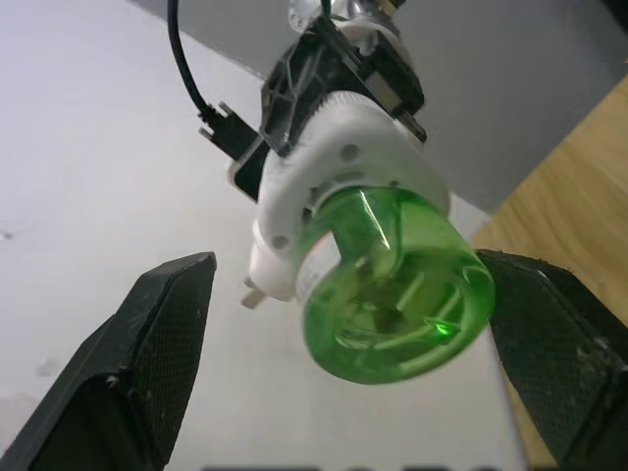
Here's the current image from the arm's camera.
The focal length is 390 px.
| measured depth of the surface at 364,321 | 3.5in |
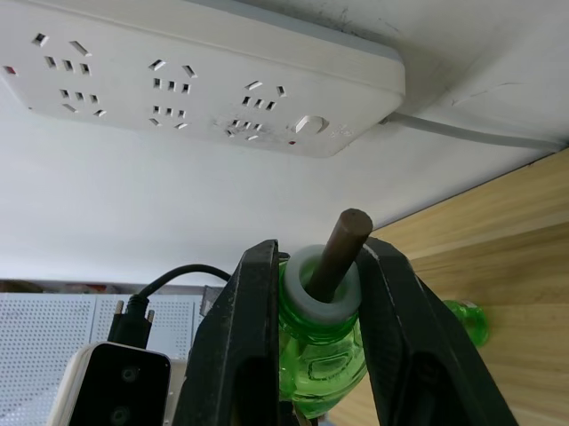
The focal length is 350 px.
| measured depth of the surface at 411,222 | 17.4in |
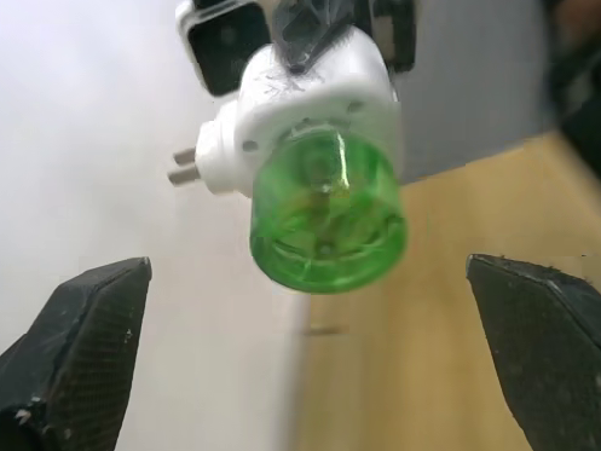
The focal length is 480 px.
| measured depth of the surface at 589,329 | 2.7in |
